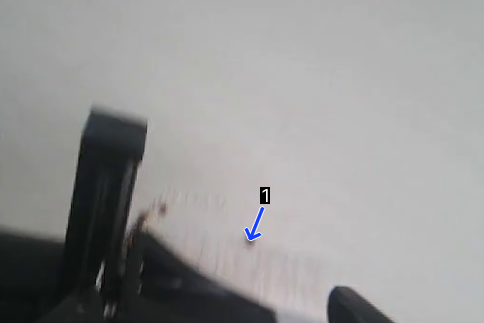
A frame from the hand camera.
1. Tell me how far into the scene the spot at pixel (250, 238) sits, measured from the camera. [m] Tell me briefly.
Approximately 0.402 m.
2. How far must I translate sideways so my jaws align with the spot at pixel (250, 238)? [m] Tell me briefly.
Best guess: 0.034 m to the right.
